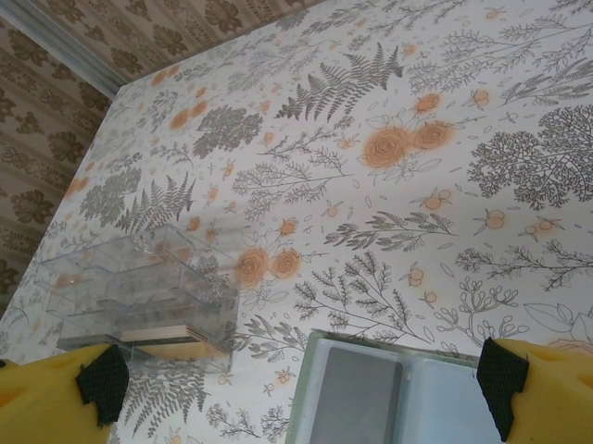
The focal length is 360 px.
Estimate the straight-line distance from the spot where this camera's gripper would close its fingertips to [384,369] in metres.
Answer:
0.171

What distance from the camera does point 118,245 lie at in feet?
1.077

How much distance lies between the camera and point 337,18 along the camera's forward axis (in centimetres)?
46.8

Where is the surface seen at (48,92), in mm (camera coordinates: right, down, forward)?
(-505, -262, 720)

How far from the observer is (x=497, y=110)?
0.965 ft

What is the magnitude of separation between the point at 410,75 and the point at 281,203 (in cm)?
18.3

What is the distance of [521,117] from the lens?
28.1 centimetres

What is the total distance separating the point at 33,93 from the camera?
698 millimetres

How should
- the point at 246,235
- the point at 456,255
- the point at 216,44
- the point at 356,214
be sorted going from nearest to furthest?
the point at 456,255, the point at 356,214, the point at 246,235, the point at 216,44

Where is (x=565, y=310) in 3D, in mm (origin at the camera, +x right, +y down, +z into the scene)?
(159, 53, 214)

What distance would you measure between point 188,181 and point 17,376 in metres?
0.425

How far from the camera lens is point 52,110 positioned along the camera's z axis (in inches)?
28.49

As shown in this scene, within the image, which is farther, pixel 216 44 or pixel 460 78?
pixel 216 44

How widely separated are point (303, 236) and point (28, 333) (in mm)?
466

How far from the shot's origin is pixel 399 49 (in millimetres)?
383

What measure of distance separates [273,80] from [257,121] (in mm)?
66

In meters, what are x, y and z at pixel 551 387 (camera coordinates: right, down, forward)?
(0.049, 0.032, 0.069)

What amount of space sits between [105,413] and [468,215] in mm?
257

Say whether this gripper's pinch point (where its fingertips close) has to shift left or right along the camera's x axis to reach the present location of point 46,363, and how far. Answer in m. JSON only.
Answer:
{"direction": "left", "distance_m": 0.057}

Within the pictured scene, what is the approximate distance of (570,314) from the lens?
0.695 feet

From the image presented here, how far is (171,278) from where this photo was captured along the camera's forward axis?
30.6cm

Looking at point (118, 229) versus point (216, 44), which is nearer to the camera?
point (118, 229)

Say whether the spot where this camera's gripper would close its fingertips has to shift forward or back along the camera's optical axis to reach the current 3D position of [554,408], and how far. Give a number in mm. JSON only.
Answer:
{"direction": "back", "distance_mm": 24}

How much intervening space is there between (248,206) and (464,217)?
0.722ft

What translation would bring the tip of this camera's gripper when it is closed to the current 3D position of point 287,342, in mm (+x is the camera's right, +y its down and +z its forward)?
(-11, 65, 207)

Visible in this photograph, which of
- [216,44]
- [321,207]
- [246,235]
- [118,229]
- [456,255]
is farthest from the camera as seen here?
[216,44]
